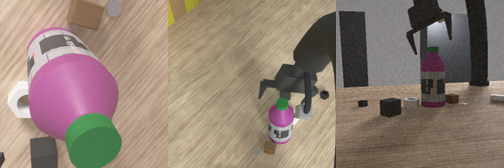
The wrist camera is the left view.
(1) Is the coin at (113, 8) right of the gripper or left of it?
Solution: Right.
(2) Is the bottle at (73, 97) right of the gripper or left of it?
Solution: Left.
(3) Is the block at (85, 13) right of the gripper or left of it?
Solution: Left.
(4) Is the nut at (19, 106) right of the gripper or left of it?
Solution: Left.
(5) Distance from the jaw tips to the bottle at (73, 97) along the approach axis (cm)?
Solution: Approx. 1.9 centimetres.
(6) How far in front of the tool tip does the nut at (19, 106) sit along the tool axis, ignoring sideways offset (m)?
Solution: Approx. 0.124 metres.
